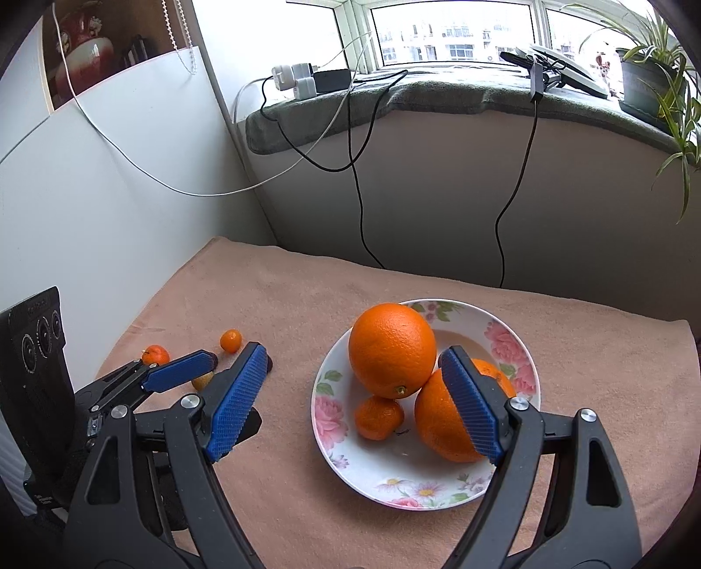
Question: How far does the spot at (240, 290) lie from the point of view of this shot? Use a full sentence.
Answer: Measured from the camera, the spot at (240, 290) is 35.9 centimeters away.

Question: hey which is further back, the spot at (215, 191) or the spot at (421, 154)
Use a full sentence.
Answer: In this photo, of the spot at (215, 191) and the spot at (421, 154), the more distant one is the spot at (215, 191).

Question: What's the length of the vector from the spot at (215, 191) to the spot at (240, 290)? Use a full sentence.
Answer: Between the spot at (215, 191) and the spot at (240, 290), the distance is 25.0 centimeters.

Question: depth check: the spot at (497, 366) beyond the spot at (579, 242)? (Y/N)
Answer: N

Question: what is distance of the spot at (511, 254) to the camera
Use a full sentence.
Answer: The spot at (511, 254) has a depth from the camera of 36.9 centimeters.

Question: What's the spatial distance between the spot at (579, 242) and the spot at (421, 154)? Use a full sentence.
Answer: The direct distance between the spot at (579, 242) and the spot at (421, 154) works out to 27.4 centimeters.

